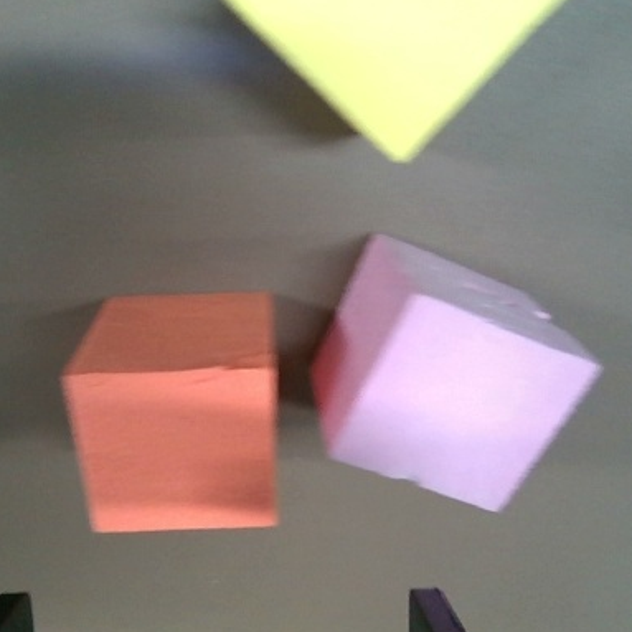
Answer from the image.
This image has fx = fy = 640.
- Is a leftward sweep from the image centre the one that risks meeting the orange block seen at (x=170, y=375)?
Options: yes | no
- yes
- Tap the orange block seen at (x=170, y=375) on its right side, camera view. Does the orange block seen at (x=170, y=375) end up closer or farther, relative to the yellow block seen at (x=395, y=45)?
Options: closer | farther
- farther
- Suppose the image is a map with north at the bottom. Is the yellow block seen at (x=395, y=45) north of the pink cube seen at (x=449, y=380)?
Options: no | yes
- no
- In top-left-origin pixel coordinates, would checking whether the y of the yellow block seen at (x=395, y=45) exceeds the y of the orange block seen at (x=170, y=375) return true?
Options: yes | no
- no
- Would a leftward sideways sweep of the gripper, in the camera's view, be the direction that could clip the pink cube seen at (x=449, y=380)?
Options: yes | no
- no
